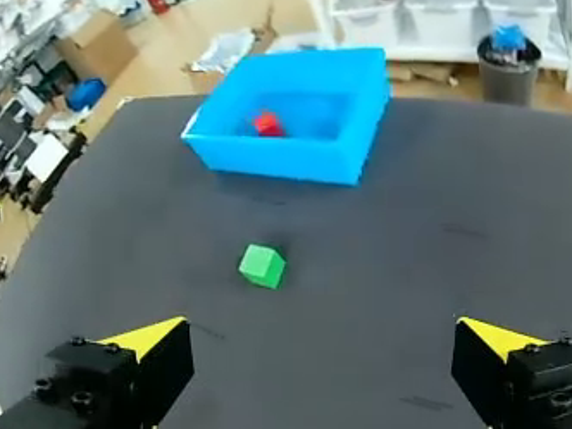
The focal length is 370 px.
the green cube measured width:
4.2 cm
